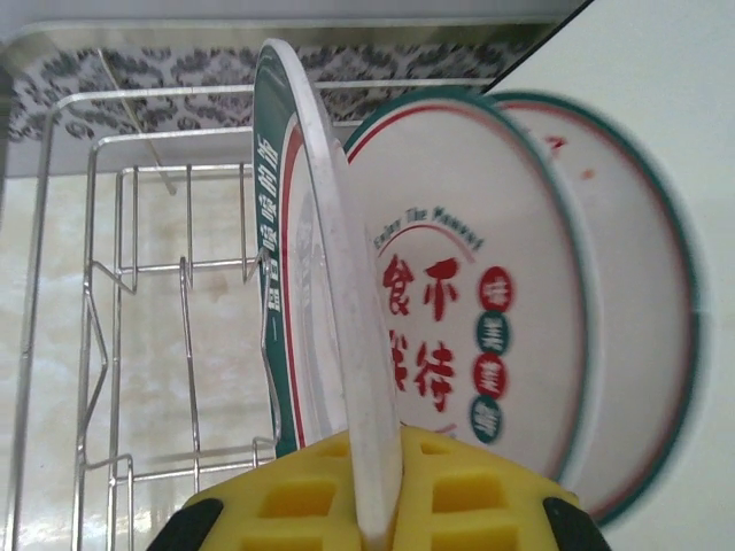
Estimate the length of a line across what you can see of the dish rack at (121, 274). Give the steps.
True size: about 20.8 cm
Opposite edges: (138, 89), (141, 483)
Apparent size = sqrt((141 - 138)^2 + (483 - 89)^2) = 394 px
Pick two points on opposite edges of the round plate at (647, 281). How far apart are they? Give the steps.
True size: about 12.0 cm
Opposite edges: (577, 105), (651, 481)
Apparent size = sqrt((651 - 577)^2 + (481 - 105)^2) = 383 px
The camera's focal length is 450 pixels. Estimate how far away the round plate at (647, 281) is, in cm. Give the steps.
Depth = focal length * true size / apparent size = 450 * 12.0 / 383 = 14.1 cm
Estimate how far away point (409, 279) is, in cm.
19.3
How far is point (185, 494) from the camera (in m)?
0.244
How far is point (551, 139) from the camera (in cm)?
16.3
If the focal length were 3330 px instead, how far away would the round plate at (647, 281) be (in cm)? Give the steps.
Depth = focal length * true size / apparent size = 3330 * 12.0 / 383 = 104.3 cm
